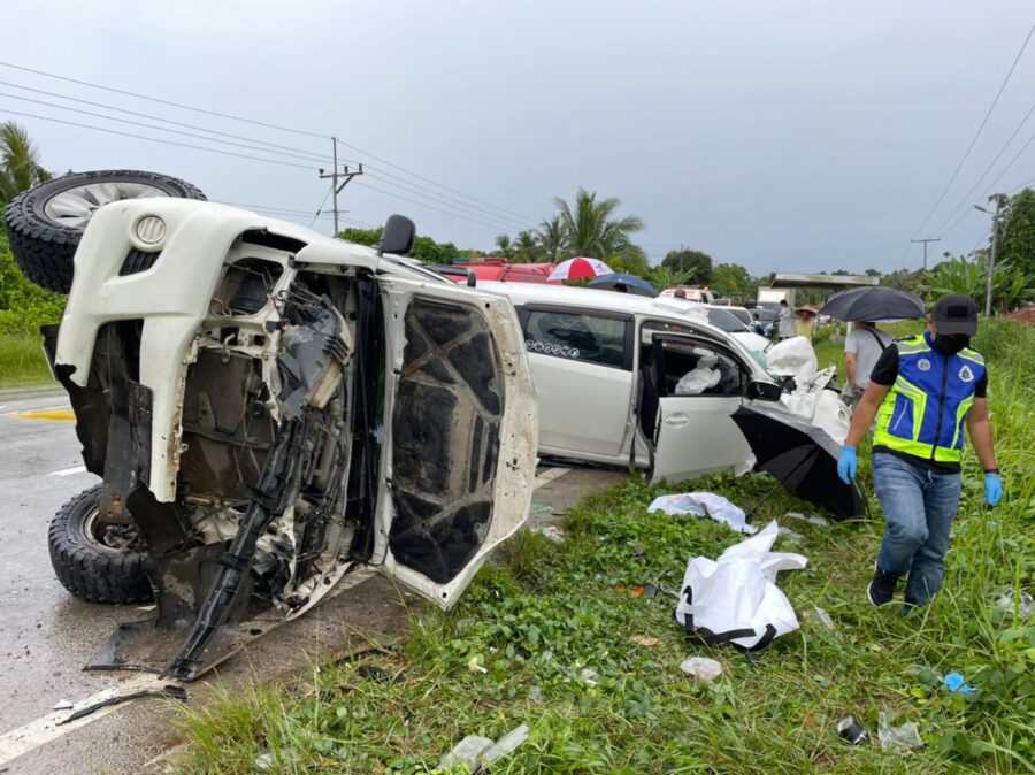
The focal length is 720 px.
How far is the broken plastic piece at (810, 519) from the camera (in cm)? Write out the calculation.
Edges: (785, 513), (830, 523)
Real span ~ 34.4 cm
Span in the image = sqrt((830 - 785)**2 + (523 - 513)**2) = 46 px
Distance from the camera = focal length * real span / span in the image = 720 * 34.4 / 46 = 538.4 cm
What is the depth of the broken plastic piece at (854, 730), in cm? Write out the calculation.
Edges: (839, 720), (862, 743)
Real span ~ 12.7 cm
Span in the image = sqrt((862 - 839)**2 + (743 - 720)**2) = 33 px
Distance from the camera = focal length * real span / span in the image = 720 * 12.7 / 33 = 277.1 cm
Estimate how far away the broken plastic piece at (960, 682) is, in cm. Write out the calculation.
Edges: (943, 685), (972, 685)
Real span ~ 12.2 cm
Span in the image = 972 - 943 = 29 px
Distance from the camera = focal length * real span / span in the image = 720 * 12.2 / 29 = 302.9 cm
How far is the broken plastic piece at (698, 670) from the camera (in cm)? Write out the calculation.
Edges: (682, 661), (721, 674)
Real span ~ 18.6 cm
Span in the image = sqrt((721 - 682)**2 + (674 - 661)**2) = 41 px
Distance from the camera = focal length * real span / span in the image = 720 * 18.6 / 41 = 326.6 cm
